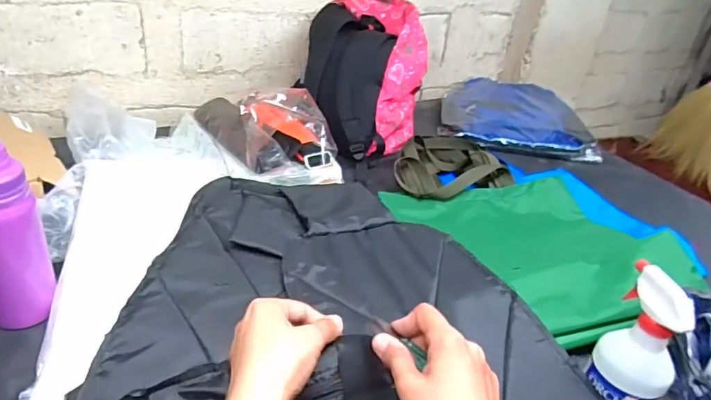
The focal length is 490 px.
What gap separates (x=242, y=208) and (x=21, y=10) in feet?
2.102

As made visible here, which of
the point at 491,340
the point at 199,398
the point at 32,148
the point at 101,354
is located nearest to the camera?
the point at 199,398

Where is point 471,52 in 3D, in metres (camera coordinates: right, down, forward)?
(0.348, -0.445, 1.476)

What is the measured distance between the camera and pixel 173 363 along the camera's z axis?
0.522 meters

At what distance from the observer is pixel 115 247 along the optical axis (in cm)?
71.0

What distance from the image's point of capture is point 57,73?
3.251ft

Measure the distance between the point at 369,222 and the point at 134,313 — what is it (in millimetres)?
360

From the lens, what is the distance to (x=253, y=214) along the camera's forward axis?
2.378 ft

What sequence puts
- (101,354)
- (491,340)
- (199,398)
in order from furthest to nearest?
(491,340)
(101,354)
(199,398)

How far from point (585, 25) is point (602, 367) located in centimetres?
122.4

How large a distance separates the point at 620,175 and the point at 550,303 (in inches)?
23.72

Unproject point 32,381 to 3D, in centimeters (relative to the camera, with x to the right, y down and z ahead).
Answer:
(-36.1, 20.3, 52.8)

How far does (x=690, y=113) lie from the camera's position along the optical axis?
164.2 cm

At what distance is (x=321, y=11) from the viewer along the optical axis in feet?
3.802

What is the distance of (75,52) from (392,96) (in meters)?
0.679

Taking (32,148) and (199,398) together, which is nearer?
(199,398)

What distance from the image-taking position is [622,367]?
0.563 m

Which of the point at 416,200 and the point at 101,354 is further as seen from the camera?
the point at 416,200

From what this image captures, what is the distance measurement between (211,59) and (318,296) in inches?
29.03

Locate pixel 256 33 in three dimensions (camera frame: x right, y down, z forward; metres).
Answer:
(-0.241, -0.402, 1.150)

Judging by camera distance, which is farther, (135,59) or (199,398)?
(135,59)

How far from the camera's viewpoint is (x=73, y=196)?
31.11 inches

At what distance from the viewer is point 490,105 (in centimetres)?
133.0
